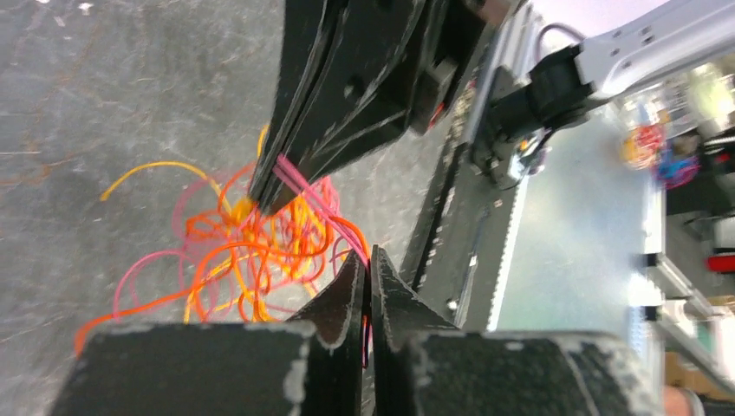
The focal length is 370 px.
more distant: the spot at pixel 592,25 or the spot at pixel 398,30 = spot at pixel 592,25
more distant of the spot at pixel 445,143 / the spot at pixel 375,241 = spot at pixel 445,143
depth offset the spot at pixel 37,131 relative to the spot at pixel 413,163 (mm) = -194
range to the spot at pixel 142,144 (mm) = 288
